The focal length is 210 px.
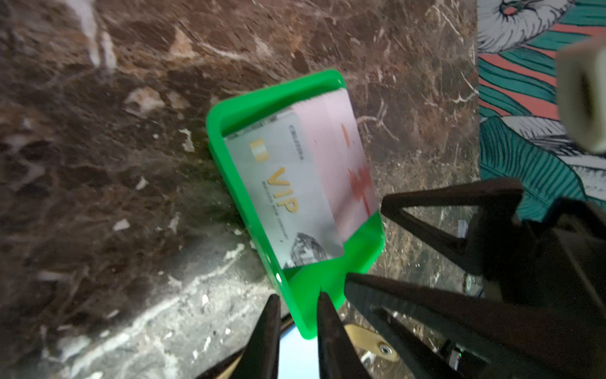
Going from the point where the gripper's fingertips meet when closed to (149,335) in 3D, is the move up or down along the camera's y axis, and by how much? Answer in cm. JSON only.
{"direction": "down", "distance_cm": 2.4}

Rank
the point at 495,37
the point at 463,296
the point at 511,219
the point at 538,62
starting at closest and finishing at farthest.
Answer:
the point at 463,296
the point at 511,219
the point at 538,62
the point at 495,37

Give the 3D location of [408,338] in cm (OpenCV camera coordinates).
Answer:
(5.2, 6.7, 9.8)

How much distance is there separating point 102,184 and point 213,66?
3.27 inches

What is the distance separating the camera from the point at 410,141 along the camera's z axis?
0.28 meters

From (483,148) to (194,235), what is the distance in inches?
26.54

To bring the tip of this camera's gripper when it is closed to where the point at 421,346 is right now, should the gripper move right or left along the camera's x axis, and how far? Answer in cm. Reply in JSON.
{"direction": "right", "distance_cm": 5.8}

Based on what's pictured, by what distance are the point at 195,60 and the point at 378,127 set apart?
186 mm

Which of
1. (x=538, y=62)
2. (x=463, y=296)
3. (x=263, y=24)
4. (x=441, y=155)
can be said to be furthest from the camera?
(x=538, y=62)

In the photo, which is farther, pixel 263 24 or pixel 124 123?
pixel 263 24

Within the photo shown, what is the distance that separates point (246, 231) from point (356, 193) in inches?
3.07

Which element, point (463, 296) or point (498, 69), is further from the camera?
point (498, 69)

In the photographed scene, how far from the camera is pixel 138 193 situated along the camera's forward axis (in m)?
0.11

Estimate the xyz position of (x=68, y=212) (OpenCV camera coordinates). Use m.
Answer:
(-0.099, 0.012, 0.093)

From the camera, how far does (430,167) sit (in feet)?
1.04

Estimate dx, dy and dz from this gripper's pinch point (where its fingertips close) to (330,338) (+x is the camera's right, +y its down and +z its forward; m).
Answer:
(0.012, -0.005, -0.027)

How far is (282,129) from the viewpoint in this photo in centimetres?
11.5

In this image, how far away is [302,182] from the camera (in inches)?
4.85

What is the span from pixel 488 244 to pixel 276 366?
14.9 centimetres

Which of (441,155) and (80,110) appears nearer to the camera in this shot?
(80,110)

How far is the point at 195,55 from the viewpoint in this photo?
0.402ft

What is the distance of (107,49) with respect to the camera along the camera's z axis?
10.0 centimetres

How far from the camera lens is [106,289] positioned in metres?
0.10

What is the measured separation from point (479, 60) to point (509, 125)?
6.53 inches

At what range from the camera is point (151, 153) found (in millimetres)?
111

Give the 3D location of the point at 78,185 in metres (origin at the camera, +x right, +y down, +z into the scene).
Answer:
(-0.097, 0.001, 0.094)

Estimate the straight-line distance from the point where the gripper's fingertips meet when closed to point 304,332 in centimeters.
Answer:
4.1
